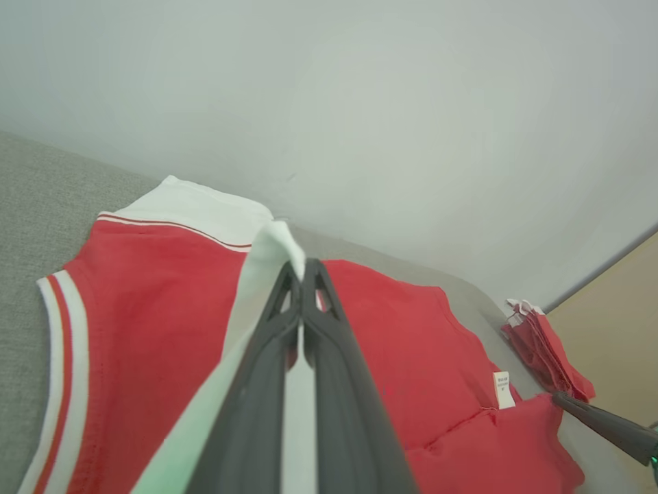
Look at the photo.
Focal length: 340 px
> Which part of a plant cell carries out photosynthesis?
The chloroplast
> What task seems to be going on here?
A robot with grippers seems to be handling a piece of clothing, perhaps to fold it.
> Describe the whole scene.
A red and white garment lies spread on a grey surface in front of a pale backdrop. A dark gripper reaches in from the bottom centre, and another reaches in from the right. A smaller bundle of red fabric with some white sits further back on the right.
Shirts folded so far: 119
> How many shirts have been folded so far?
119 shirts
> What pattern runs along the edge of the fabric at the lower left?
Red and white stripes
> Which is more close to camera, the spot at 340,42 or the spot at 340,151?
The spot at 340,42
